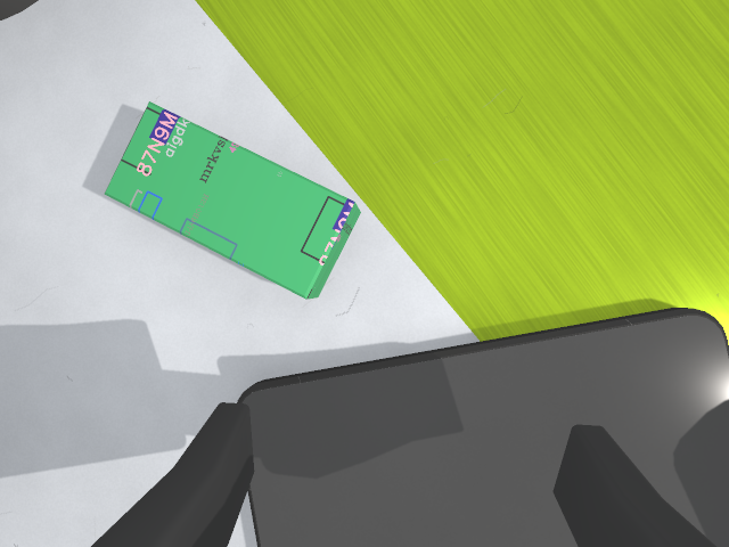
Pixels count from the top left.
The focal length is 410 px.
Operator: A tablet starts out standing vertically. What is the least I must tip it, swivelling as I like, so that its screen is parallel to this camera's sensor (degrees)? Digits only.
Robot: 84
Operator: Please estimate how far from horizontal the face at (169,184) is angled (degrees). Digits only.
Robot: 0
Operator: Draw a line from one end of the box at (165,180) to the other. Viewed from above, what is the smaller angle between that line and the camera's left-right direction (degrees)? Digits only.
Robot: 27
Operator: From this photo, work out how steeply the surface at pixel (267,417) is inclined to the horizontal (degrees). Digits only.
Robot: 0
